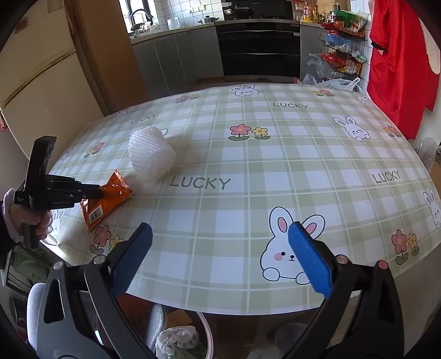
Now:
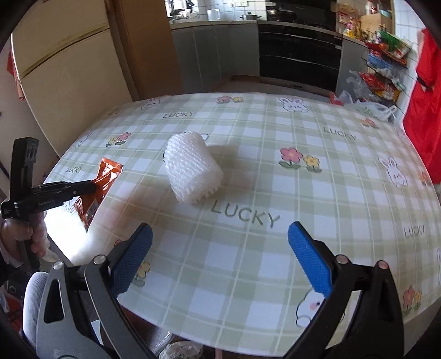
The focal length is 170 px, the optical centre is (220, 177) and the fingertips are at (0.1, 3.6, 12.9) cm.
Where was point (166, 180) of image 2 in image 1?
[134, 171]
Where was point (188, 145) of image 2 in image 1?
[145, 136]
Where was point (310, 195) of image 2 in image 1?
[259, 157]
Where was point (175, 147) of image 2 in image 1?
[135, 139]
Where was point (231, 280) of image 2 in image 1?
[191, 240]
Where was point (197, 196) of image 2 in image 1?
[156, 175]
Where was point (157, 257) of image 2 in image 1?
[128, 232]
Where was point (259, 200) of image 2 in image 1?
[210, 169]
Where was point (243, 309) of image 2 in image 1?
[205, 266]
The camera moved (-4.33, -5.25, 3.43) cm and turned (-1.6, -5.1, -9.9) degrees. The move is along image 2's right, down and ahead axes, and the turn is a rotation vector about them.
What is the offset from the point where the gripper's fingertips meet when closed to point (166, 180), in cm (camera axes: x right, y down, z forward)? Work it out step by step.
In image 1: (134, 171)
Lens distortion: too large to triangulate
Depth by eye: about 27.8 cm
Right of the camera: about -9.1 cm
Down from the camera: about 0.6 cm
From the fingertips = (right, down, depth) - fingertips = (-9.1, 0.6, 27.8) - (0.1, 3.6, 12.9) = (-9.2, -3.0, 14.9) cm
Between the fingers? no
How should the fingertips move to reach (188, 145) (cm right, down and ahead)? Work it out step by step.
In image 1: (145, 136)
Lens distortion: too large to triangulate
Depth by eye: about 23.9 cm
Right of the camera: about -4.7 cm
Down from the camera: about -4.5 cm
From the fingertips = (right, down, depth) - fingertips = (-4.7, -4.5, 23.9) - (0.1, 3.6, 12.9) = (-4.8, -8.1, 11.0) cm
Between the fingers? no
